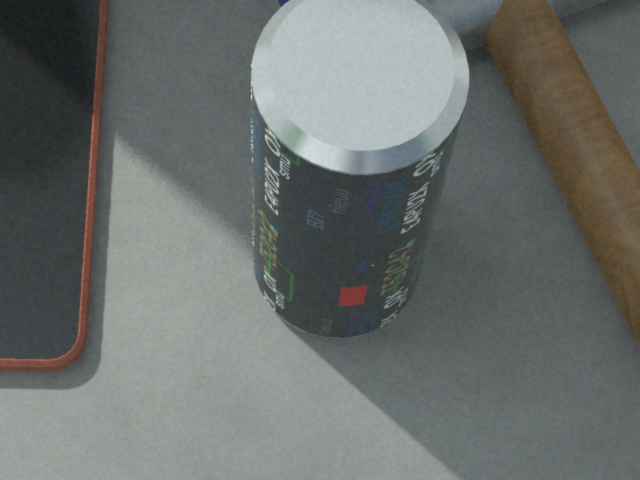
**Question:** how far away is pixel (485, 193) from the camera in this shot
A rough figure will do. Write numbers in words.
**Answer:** fifty-two centimetres

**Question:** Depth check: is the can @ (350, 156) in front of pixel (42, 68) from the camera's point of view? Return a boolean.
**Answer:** true

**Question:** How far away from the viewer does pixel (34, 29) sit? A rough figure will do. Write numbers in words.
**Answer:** fifty-three centimetres

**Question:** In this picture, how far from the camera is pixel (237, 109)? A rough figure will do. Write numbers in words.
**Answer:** fifty-three centimetres

